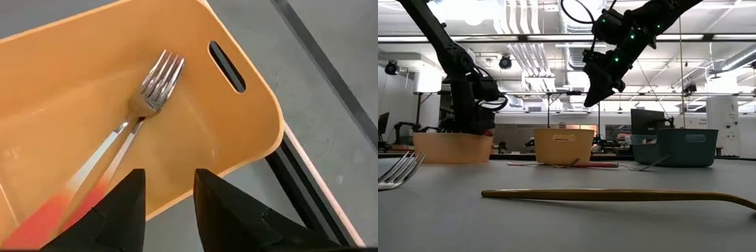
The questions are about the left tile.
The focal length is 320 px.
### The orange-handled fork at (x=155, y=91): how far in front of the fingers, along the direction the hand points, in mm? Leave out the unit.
171

